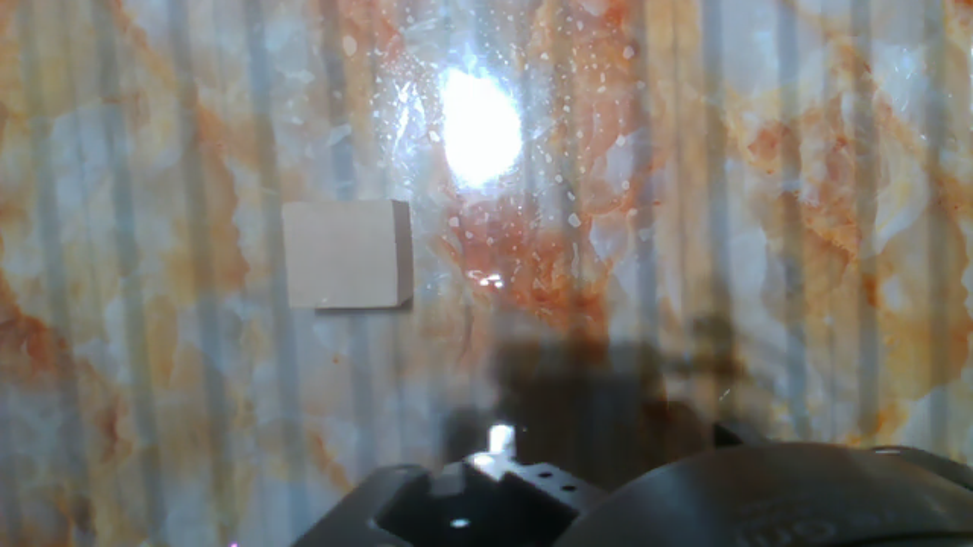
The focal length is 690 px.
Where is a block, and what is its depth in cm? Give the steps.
Position in the image: (345, 236)
Edge pixels: (348, 202), (348, 307)
Size in pixels = 307 - 202 = 105 px
Real size ≈ 5.5 cm
Distance = focal length · real size / size in pixels = 690 · 5.5 / 105 = 36.1 cm
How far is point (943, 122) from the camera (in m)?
0.42
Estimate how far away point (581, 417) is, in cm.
43.2
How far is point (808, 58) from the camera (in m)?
0.42
